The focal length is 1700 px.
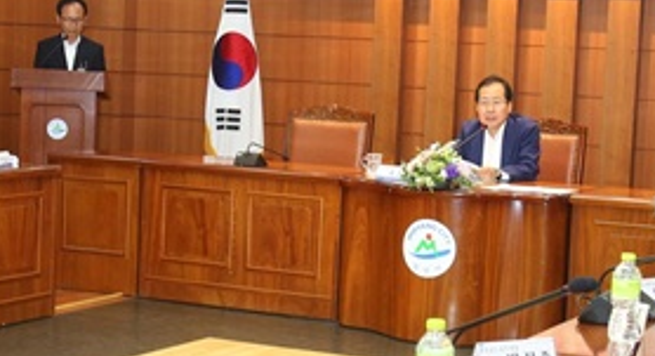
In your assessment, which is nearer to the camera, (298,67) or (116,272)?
(116,272)

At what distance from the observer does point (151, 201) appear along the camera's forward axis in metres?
9.15

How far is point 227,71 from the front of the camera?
11.7m

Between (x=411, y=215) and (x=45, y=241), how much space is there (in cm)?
190

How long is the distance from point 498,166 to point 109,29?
457 centimetres

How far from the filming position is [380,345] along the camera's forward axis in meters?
8.16

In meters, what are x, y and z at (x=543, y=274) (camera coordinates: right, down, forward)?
(1.01, 0.45, 7.91)

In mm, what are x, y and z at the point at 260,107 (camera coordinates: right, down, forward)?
(-461, -485, 11696)

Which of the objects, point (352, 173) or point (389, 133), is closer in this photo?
point (352, 173)

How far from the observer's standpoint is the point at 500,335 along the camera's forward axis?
26.3ft

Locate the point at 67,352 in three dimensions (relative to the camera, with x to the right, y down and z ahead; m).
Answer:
(-1.19, 0.79, 7.72)

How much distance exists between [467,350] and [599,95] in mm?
3232

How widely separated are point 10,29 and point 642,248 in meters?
5.49

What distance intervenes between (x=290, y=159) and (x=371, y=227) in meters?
1.24

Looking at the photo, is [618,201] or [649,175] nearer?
[618,201]

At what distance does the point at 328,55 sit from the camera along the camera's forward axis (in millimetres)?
11626

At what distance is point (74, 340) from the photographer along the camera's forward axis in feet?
26.3

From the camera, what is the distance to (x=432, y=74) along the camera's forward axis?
36.2 feet

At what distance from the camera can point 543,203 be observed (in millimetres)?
7868

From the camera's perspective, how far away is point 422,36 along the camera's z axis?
11.2 m

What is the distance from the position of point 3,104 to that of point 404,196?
460 cm
